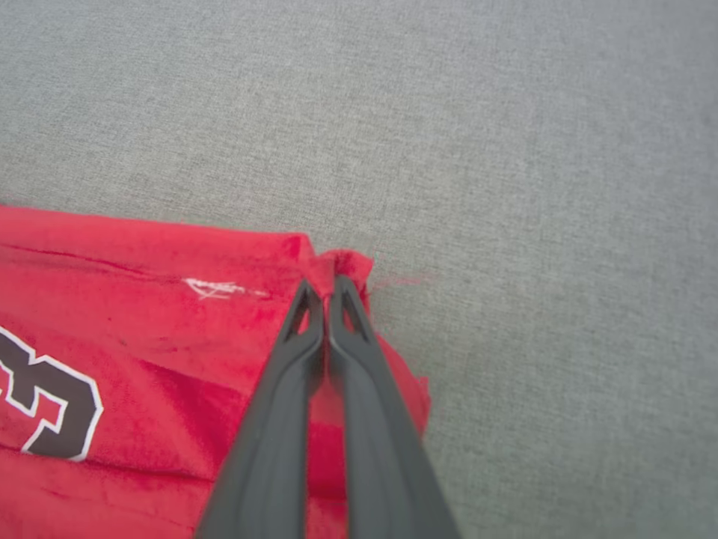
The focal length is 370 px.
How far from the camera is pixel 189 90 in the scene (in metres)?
0.21

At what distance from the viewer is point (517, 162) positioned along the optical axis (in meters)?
0.20

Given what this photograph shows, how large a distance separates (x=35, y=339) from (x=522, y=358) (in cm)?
23.0

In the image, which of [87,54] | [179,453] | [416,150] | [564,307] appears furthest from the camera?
[87,54]

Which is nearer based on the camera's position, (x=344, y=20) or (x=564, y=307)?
(x=564, y=307)

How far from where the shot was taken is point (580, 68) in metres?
0.22

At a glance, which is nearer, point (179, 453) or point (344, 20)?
point (179, 453)

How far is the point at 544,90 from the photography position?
0.699ft

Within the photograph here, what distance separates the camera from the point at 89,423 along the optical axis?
6.01 inches

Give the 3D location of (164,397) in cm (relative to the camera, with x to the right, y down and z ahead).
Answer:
(-8.7, 5.7, 15.4)

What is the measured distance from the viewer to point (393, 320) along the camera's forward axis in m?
0.17

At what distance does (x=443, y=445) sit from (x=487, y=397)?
2.7 centimetres

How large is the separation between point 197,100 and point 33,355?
16.5cm

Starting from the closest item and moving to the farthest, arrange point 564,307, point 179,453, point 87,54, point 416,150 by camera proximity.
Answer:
point 179,453, point 564,307, point 416,150, point 87,54

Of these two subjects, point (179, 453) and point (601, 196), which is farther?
point (601, 196)

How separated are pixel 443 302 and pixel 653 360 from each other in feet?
0.30

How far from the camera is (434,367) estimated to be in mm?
161

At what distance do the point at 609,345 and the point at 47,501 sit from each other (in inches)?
9.88

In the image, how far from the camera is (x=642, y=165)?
0.644ft

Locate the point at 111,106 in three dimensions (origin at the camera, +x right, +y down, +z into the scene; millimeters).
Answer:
(-154, -101, 208)

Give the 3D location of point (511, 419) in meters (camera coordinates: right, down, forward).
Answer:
(0.062, 0.062, 0.157)

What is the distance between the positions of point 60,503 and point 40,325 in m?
0.08

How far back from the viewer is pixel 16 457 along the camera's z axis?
0.479 feet
